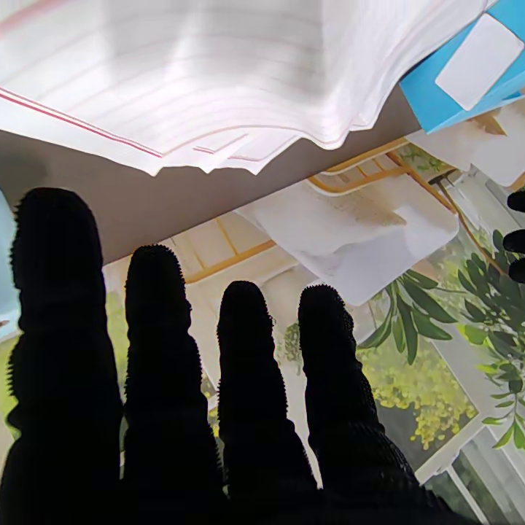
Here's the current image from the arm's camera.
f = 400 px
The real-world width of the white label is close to 4.2cm.
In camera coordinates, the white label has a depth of 32.3cm.
